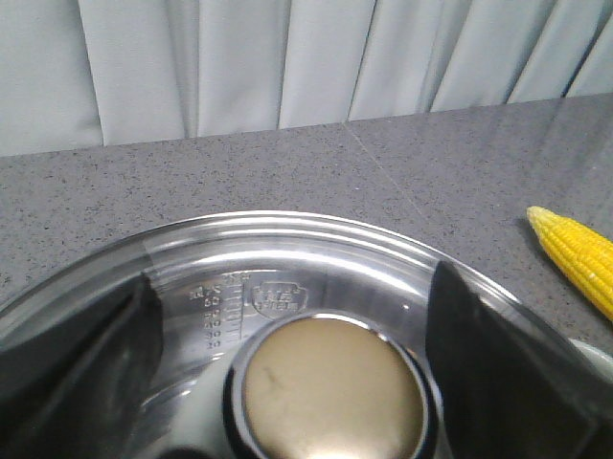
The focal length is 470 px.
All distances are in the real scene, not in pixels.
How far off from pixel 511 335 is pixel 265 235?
0.15 m

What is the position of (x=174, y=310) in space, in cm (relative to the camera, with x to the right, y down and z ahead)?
(-5.8, 4.5, 20.6)

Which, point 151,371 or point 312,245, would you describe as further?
point 312,245

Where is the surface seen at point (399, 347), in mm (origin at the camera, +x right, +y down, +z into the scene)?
(22, 33, 113)

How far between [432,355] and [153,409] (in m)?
0.14

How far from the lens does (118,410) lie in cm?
8.8

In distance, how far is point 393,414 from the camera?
3.90 inches

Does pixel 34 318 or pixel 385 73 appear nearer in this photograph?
pixel 34 318

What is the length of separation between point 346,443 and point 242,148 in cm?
43.6

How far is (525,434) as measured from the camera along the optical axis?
0.08 metres

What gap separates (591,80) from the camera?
72.6 cm

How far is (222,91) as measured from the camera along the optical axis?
19.36 inches

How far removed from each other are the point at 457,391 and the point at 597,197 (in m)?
0.52

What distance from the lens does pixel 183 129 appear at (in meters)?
0.50

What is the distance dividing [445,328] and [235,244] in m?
0.13

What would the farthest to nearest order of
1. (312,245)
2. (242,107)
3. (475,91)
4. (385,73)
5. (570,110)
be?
(570,110)
(475,91)
(385,73)
(242,107)
(312,245)

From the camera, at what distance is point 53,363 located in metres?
0.07

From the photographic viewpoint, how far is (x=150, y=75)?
444mm

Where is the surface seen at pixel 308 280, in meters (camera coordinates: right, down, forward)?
(0.001, 0.035, 0.225)

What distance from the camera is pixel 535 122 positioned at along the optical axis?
64.8 centimetres

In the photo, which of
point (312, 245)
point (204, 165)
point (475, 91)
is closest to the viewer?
point (312, 245)

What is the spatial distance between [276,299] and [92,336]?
0.492ft

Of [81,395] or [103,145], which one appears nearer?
[81,395]
